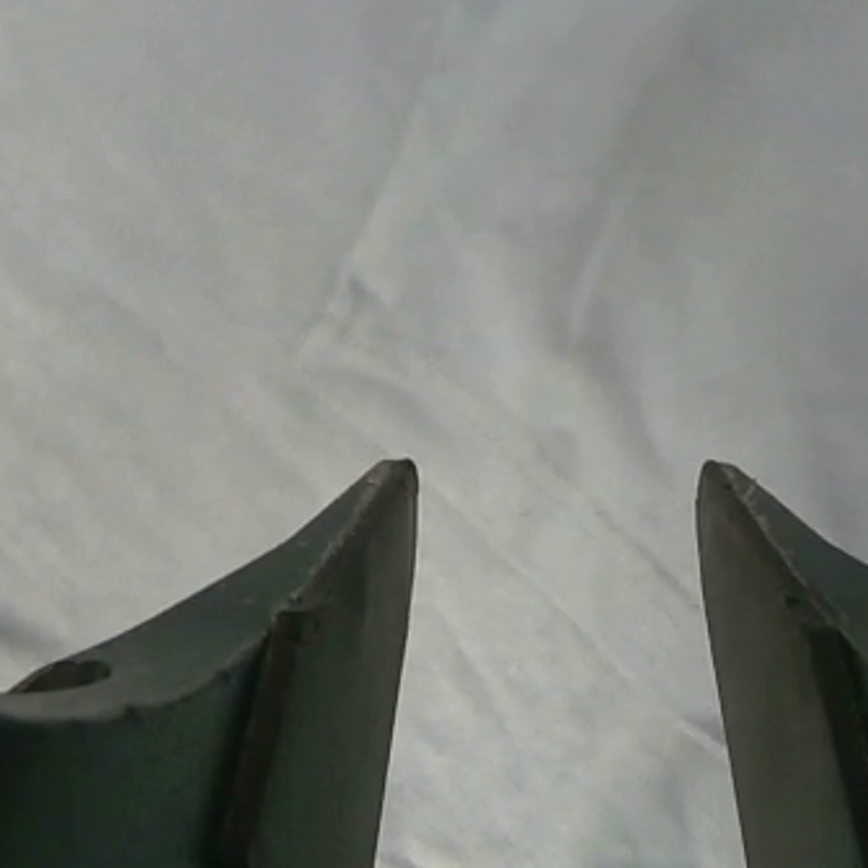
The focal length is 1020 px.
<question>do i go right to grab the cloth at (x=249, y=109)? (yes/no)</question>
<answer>no</answer>
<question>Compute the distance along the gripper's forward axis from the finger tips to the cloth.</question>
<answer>about 4.4 in</answer>
